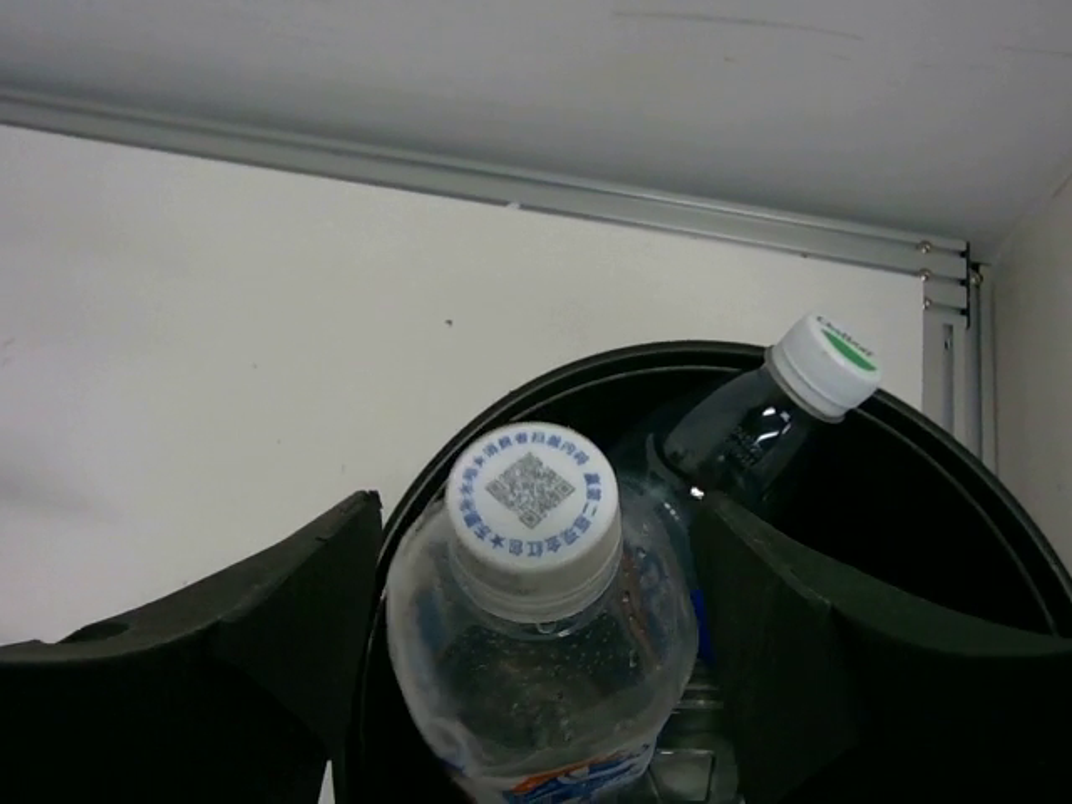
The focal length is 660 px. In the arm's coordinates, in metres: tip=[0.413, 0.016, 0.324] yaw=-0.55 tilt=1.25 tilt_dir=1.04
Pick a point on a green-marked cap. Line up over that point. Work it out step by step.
Green-marked cap: at (829, 364)
Going straight down, the gripper lands at: (535, 505)
Error right in the picture ≈ 0.086 m
Error up in the picture ≈ 0.049 m
Picture right, in the arm's axes = (cos(yaw), sin(yaw)) = (cos(-0.55), sin(-0.55)) = (0.853, -0.523)
Picture up, in the arm's axes = (-sin(yaw), cos(yaw)) = (0.523, 0.853)
Move = error right · picture right + error up · picture up = 0.086 · (0.853, -0.523) + 0.049 · (0.523, 0.853) = (0.099, -0.003) m
New position = tip + move = (0.413, 0.016) + (0.099, -0.003) = (0.512, 0.013) m
Length of the move = √(0.099² + (-0.003)²) = 0.099 m
Lined up before the move (within 0.02 m)? 0.099 ≥ 0.02, so no
